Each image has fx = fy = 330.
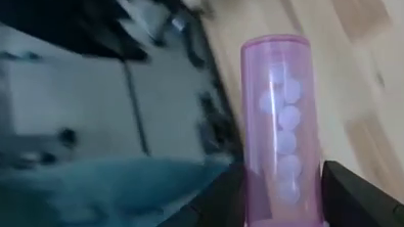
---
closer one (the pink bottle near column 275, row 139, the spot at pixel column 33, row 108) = The pink bottle near column 275, row 139.
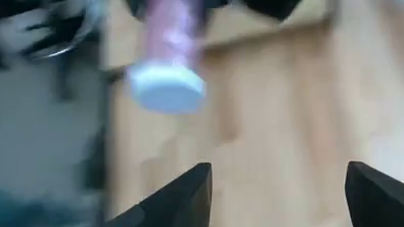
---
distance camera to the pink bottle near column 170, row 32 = 13.3 cm.
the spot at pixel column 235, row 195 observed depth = 49.7 cm.
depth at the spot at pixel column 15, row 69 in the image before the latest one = 340.0 cm.
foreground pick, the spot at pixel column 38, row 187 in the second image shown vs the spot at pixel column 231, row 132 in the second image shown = The spot at pixel column 231, row 132 in the second image shown.
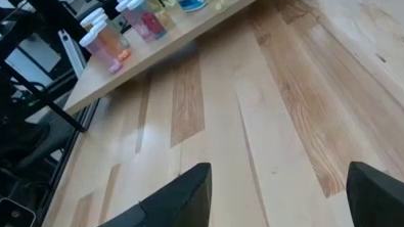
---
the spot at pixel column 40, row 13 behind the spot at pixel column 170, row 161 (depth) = 32.7 cm.
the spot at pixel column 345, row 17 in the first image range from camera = 33.6 cm.
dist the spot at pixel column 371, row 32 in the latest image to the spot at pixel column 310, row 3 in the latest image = 13.5 cm.
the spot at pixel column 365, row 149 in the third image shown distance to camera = 21.6 cm.
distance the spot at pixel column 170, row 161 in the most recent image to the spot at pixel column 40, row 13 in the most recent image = 48.6 cm.
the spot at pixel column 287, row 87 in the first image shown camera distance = 9.6 cm.
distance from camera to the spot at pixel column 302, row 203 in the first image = 8.6 cm.
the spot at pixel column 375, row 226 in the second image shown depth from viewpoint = 7.8 cm.
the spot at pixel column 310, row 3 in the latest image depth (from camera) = 41.8 cm.
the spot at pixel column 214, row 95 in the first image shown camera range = 47.3 cm.
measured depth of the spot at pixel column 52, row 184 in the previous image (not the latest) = 169.1 cm.
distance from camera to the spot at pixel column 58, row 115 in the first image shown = 329.5 cm.
